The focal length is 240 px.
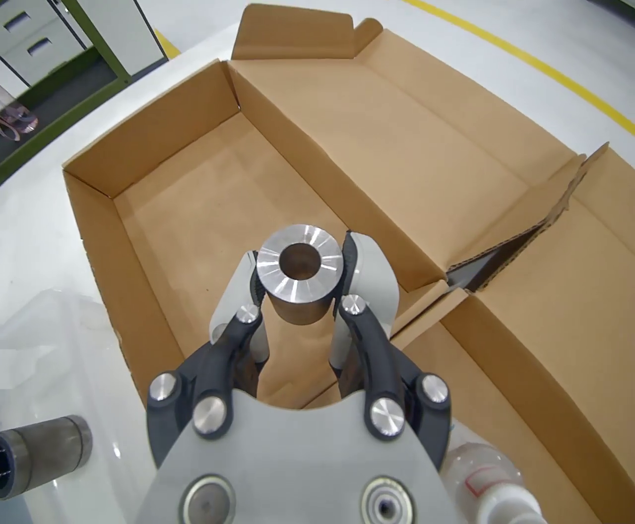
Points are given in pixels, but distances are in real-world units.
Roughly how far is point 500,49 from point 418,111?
1552 millimetres

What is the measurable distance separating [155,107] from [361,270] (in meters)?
0.29

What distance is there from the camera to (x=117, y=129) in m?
0.24

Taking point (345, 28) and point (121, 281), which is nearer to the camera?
point (121, 281)

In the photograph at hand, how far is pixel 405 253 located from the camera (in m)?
0.18

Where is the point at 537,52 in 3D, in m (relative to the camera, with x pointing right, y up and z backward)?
(1.269, 1.095, -1.119)

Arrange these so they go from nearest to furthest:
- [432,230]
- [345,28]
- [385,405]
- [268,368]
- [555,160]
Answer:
[385,405], [432,230], [268,368], [555,160], [345,28]

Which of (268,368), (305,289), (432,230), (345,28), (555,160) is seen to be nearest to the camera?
(305,289)

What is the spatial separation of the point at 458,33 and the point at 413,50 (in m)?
1.48

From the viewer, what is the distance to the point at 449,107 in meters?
0.29

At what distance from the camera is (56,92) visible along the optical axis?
0.74 metres

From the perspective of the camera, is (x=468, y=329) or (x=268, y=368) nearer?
(x=468, y=329)

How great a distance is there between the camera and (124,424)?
21.3 centimetres

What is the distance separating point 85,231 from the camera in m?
0.21

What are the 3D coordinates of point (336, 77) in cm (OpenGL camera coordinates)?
(3.7, 21.5, -28.4)

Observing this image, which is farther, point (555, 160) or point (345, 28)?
point (345, 28)

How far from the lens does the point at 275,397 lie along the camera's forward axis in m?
0.19

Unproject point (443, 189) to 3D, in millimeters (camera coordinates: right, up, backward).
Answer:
(115, 53, -195)

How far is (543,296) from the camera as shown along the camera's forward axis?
149 mm

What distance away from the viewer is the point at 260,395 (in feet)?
0.66

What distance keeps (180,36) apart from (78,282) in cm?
206.9

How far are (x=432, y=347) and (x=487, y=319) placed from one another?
0.06m

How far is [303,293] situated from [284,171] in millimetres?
204
